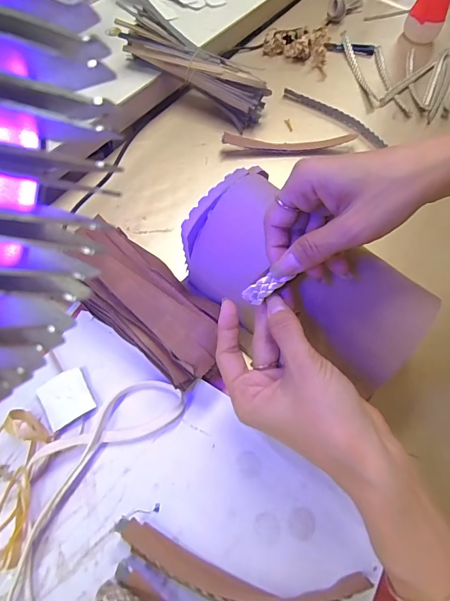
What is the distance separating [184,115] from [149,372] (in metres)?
0.37

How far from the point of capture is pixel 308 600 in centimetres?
28.4

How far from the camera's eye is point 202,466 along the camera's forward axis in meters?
0.33

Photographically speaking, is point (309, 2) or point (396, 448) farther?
point (309, 2)

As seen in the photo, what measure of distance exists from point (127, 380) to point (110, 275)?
94 millimetres

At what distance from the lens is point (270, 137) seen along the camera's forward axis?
500mm

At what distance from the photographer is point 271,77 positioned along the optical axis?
539 millimetres

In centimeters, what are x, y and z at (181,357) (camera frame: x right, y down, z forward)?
(-3.6, 4.1, 31.6)

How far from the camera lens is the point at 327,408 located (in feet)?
0.72

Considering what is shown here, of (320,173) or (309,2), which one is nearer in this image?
(320,173)

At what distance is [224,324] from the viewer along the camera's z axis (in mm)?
276

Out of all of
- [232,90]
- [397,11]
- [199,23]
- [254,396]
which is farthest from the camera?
[397,11]

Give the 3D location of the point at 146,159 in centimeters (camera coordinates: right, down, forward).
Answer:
(-10.1, -18.6, 46.8)

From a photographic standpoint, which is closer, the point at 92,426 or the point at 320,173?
the point at 320,173

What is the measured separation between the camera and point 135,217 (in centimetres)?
43.2

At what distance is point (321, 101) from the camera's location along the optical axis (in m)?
0.53

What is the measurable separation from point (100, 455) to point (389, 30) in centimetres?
81.8

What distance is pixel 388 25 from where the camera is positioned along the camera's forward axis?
65.6cm

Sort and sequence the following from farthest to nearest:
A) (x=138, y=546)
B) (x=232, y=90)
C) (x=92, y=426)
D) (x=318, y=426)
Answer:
(x=232, y=90)
(x=92, y=426)
(x=138, y=546)
(x=318, y=426)

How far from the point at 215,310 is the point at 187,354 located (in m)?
0.05

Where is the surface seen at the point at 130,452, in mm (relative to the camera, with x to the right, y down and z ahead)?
(-76, 118, 327)

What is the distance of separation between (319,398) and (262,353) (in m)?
0.06

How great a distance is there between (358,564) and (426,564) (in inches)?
3.93
